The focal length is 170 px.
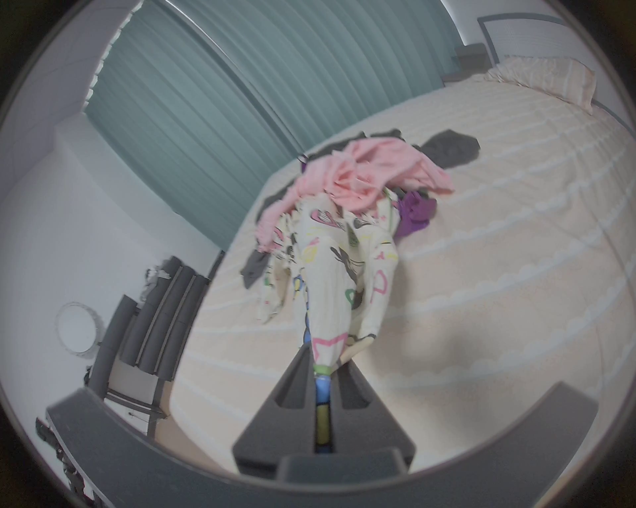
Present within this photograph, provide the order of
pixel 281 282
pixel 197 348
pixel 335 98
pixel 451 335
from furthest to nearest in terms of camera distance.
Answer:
pixel 335 98, pixel 197 348, pixel 281 282, pixel 451 335

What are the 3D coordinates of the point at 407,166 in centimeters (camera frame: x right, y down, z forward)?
(14.4, -13.9, 23.6)

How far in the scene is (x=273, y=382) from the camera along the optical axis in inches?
8.06

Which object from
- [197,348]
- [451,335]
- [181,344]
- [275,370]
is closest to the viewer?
[451,335]

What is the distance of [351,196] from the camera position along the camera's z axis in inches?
10.10

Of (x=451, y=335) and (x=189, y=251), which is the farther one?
(x=189, y=251)

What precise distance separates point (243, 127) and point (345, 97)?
830 millimetres

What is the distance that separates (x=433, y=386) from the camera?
112 millimetres

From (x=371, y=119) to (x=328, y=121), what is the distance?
0.466m

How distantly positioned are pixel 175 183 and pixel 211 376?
2.013 m

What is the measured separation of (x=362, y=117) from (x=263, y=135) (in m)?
0.802

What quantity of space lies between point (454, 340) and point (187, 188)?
2.194 m

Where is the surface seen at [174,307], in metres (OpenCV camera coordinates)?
(-1.442, 0.538, 1.366)

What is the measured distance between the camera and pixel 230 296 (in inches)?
17.03

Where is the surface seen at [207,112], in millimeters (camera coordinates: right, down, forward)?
(-909, -1170, 999)

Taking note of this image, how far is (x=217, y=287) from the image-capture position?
53.4 cm

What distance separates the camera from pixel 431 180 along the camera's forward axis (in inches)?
9.16

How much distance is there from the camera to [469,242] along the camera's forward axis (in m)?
0.168

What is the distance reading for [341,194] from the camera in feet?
0.877

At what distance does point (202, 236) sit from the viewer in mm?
1915

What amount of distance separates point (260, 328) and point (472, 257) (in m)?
0.343

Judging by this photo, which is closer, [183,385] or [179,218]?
[183,385]
